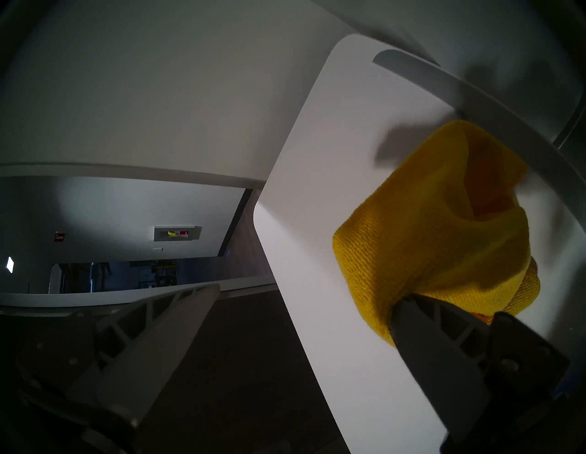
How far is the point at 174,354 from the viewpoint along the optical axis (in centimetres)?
7.5

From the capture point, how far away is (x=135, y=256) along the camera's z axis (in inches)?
119.84

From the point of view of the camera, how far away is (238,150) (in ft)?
1.794

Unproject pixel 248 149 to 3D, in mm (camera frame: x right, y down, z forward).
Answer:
(-111, -200, 554)

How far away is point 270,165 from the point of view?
626mm

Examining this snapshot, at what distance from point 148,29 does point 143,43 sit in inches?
1.01

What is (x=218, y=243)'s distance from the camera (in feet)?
11.614

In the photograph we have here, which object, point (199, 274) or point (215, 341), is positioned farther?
point (199, 274)

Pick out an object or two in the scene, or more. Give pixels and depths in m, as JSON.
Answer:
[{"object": "cloth", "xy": [428, 237], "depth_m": 0.091}]

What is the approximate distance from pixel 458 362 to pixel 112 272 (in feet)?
14.162

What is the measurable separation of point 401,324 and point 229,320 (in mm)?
1318

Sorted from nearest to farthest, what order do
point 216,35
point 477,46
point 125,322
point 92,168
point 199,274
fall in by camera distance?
1. point 125,322
2. point 477,46
3. point 216,35
4. point 92,168
5. point 199,274

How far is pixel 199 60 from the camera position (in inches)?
14.01

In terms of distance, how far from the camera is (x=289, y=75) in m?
0.441

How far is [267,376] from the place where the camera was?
3.654 feet

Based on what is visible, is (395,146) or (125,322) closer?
(125,322)

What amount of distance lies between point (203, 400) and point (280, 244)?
3.080ft

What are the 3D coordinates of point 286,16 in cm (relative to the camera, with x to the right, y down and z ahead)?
(-1.0, -38.4, 34.3)
